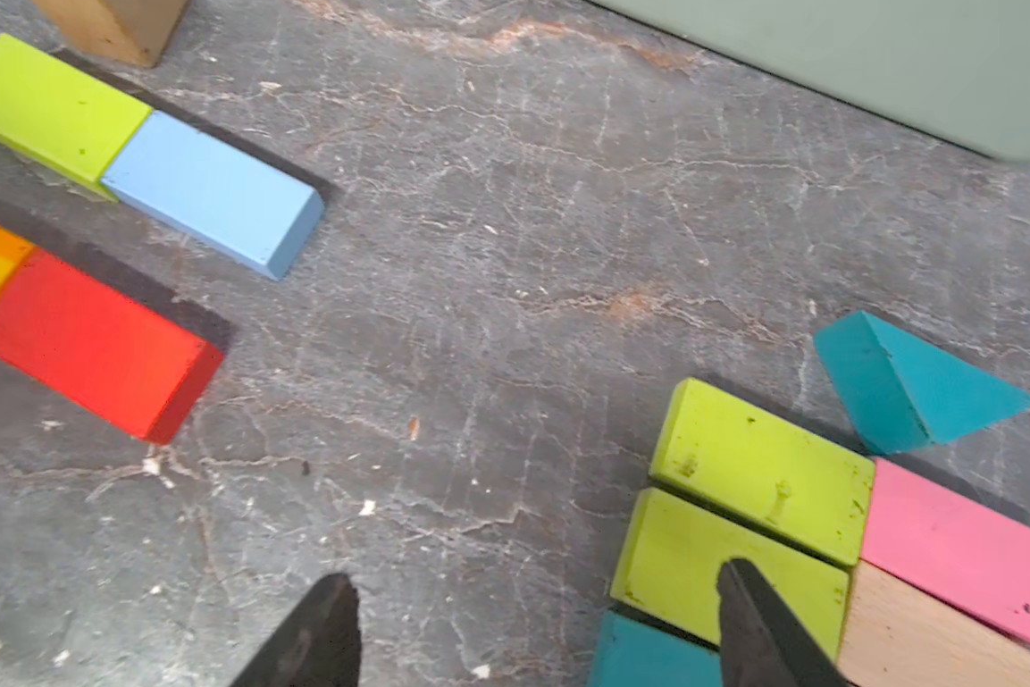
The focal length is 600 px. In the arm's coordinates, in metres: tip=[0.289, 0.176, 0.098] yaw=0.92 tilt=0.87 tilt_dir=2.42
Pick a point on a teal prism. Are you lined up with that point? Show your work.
Teal prism: at (907, 394)
Where the gripper would land if it went straight down: (512, 593)
Offset right in the image ~ 0.112 m
Offset up in the image ~ 0.051 m
Image right, in the arm's axes = (cos(yaw), sin(yaw)) = (cos(0.92), sin(0.92)) = (0.606, 0.796)
Image up, in the arm's axes = (-sin(yaw), cos(yaw)) = (-0.796, 0.606)
Move = offset right * image right + offset up * image up = 0.112 * (0.606, 0.796) + 0.051 * (-0.796, 0.606) = (0.027, 0.120) m
New position = tip + move = (0.289, 0.176) + (0.027, 0.120) = (0.316, 0.296) m
Distance to move = sqrt(0.027**2 + 0.120**2) = 0.123 m
Lined up (within 0.02 m)? 0.123 >= 0.02, so no
